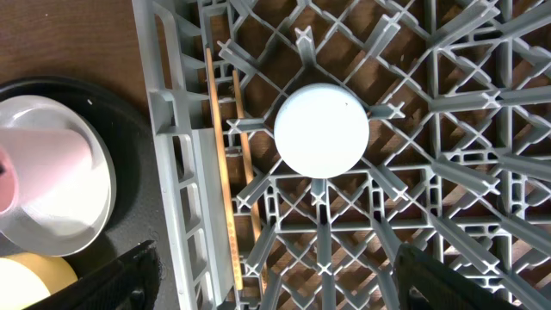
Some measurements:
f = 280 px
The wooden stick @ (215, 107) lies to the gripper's left.
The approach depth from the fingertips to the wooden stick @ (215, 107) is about 18.9 cm.
